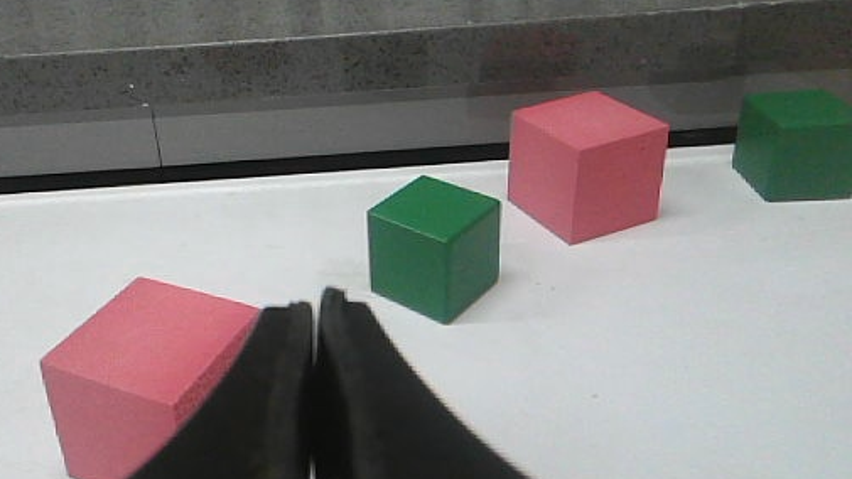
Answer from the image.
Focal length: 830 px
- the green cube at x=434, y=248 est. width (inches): 2.5
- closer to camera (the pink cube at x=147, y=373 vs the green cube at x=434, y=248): pink cube
